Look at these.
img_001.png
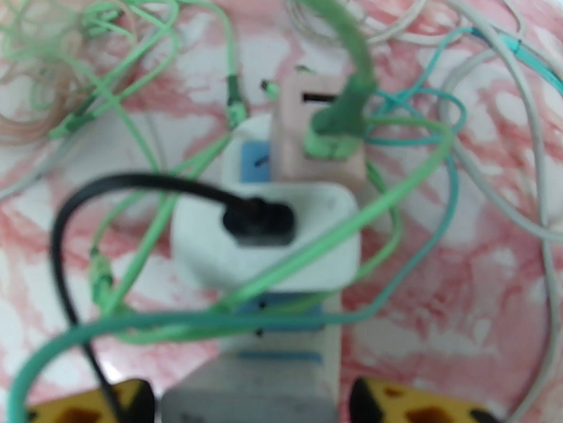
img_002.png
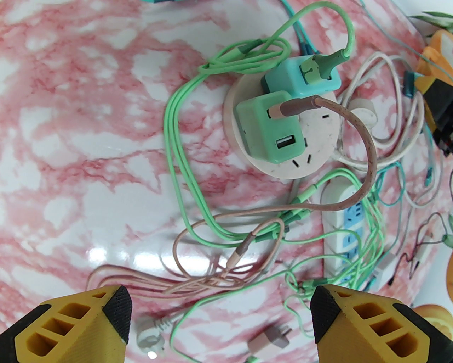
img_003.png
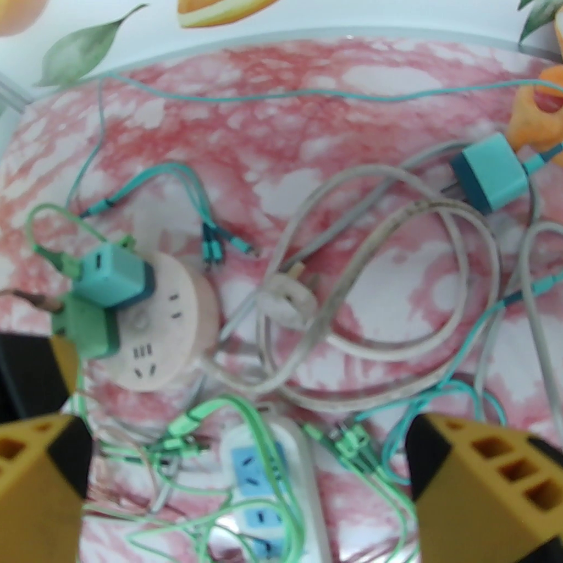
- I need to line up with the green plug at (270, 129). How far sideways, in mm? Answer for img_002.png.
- The sideways correction needed to align the end effector with the green plug at (270, 129) is 36 millimetres right.
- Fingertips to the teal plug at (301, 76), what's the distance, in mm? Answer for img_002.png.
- The gap from the gripper tips to the teal plug at (301, 76) is around 127 millimetres.
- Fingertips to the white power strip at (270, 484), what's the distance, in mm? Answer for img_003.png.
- The Euclidean distance from the gripper fingertips to the white power strip at (270, 484) is 110 millimetres.
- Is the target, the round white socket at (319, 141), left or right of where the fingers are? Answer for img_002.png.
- To grasp the round white socket at (319, 141), the jaws have to slide right.
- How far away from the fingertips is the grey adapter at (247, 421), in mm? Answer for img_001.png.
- The separation between the fingertips and the grey adapter at (247, 421) measures 8 millimetres.
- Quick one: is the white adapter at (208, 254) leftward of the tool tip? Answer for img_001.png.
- yes
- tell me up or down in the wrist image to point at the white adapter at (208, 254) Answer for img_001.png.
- To point straight at the white adapter at (208, 254), the robot's hand shifts in its camera picture up.
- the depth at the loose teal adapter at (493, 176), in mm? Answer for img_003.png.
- The loose teal adapter at (493, 176) has a depth from the camera of 180 millimetres.
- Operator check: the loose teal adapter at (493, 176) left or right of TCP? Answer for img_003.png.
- Horizontally, the loose teal adapter at (493, 176) is offset from the gripper to the right.
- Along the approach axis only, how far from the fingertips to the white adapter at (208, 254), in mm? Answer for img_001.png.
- The forward distance from the fingertips along the tool axis to the white adapter at (208, 254) is 15 millimetres.
